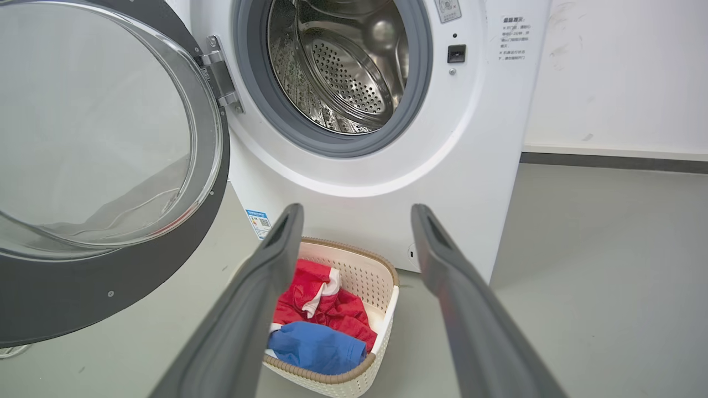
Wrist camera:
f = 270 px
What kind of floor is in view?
It is a smooth, plain grey floor.

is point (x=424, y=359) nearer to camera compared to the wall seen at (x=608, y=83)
Yes.

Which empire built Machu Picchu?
The Inca Empire

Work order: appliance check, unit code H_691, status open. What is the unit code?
The unit code is H_691.

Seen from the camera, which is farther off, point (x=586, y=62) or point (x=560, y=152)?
Point (x=560, y=152).

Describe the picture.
A gripper's two grey fingers point toward a basket of red and blue fabric in front of a white washing machine with its round door open.

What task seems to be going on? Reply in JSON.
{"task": "loading laundry from a basket into a washing machine"}

